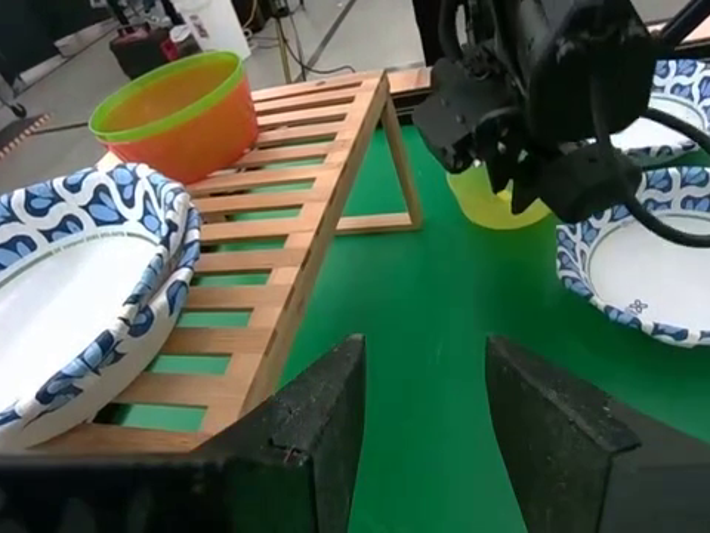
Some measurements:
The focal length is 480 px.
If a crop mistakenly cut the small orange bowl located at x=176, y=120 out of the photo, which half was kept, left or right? right
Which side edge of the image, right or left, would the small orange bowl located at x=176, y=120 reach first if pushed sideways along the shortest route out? left
